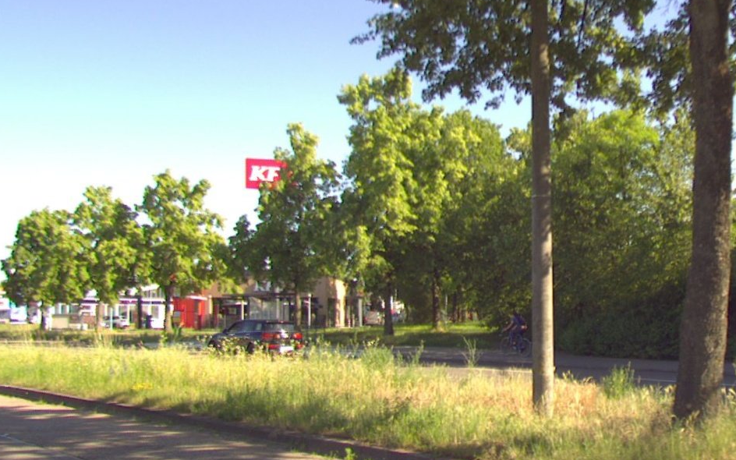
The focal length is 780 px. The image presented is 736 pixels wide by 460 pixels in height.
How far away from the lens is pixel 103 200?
68.8 meters

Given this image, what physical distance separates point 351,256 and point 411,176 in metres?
5.10

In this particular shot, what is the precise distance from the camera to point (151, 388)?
13.0m

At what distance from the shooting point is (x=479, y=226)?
38438mm

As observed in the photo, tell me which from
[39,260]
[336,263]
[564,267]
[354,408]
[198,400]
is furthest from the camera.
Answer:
[39,260]

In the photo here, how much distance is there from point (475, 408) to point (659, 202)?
18719 mm

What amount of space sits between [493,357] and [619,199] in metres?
7.48

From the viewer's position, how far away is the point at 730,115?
639 cm

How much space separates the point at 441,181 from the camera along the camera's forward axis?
134 ft

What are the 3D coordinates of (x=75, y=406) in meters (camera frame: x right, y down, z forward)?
(-4.58, 2.76, 13.08)

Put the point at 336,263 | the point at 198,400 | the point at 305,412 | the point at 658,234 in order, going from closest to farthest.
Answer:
the point at 305,412, the point at 198,400, the point at 658,234, the point at 336,263

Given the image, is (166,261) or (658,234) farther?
(166,261)

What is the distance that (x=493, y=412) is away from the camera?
825cm

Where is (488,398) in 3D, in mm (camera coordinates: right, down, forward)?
(1601, 2185, 10130)

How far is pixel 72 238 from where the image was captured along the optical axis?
65.6 meters

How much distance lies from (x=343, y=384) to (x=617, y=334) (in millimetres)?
16500

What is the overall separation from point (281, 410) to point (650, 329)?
18819 mm

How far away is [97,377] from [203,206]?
43209 millimetres

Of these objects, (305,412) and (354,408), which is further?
(354,408)

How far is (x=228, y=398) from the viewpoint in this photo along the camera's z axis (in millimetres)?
11294

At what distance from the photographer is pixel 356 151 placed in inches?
1631

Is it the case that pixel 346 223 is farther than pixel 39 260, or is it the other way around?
pixel 39 260

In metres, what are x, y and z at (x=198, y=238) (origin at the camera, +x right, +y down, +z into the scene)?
(-11.08, 0.67, 54.61)
